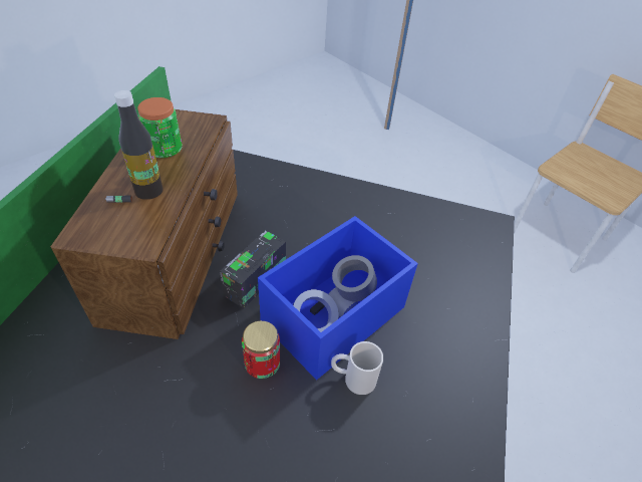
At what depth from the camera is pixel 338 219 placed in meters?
1.409

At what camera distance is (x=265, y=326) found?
1.004m

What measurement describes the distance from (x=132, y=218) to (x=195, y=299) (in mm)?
270

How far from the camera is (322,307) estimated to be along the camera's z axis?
117.7 cm

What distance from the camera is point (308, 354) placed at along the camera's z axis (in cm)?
102.0

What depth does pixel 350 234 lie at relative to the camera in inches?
46.94

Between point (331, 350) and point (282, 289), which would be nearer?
point (331, 350)

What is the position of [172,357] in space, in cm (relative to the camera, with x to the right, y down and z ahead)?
(-33.5, 26.3, 107.2)

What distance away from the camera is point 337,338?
99.7cm

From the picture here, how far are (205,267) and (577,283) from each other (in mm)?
2123

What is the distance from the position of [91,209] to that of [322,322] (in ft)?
1.876

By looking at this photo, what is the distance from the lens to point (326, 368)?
1055mm

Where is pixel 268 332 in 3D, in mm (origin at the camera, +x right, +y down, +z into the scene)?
(-110, 191, 994)

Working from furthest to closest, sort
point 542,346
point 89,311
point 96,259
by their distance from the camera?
point 542,346
point 89,311
point 96,259

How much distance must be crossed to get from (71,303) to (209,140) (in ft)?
1.701

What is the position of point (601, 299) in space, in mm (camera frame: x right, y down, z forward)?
(1448, 303, 2465)

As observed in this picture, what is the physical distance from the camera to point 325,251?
115.2 centimetres

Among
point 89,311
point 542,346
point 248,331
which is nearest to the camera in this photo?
point 248,331

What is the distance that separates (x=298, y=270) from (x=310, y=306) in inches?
4.80

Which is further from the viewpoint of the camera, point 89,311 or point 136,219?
point 89,311

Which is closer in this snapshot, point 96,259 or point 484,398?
point 96,259

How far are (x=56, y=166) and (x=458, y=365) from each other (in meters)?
1.063

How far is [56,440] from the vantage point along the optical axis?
3.076 feet
